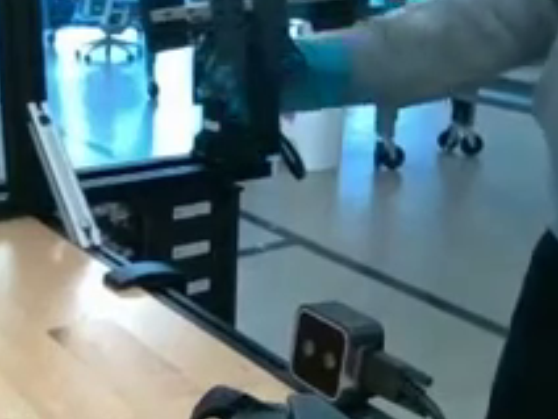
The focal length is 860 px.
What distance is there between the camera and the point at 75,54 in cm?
455.1

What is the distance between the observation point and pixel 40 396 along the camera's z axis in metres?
0.47

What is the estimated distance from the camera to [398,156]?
15.149ft

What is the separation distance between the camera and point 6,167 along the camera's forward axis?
79.1cm

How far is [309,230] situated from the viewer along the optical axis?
352.6 cm

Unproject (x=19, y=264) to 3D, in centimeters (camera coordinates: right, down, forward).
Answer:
(-21.1, 4.5, 67.6)

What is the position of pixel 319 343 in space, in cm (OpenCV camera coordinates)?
(2.2, 7.5, 47.3)

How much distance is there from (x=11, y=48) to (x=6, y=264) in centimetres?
20.8

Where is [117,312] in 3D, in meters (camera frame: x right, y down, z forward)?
(-0.115, 0.073, 0.591)

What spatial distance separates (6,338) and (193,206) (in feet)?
1.26

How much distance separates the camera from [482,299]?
2.90 meters

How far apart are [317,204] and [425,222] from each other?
50.6 centimetres

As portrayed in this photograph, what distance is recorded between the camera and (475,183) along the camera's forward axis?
13.963ft

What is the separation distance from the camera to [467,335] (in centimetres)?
262.0

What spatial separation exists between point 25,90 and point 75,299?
250mm

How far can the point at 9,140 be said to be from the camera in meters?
0.78
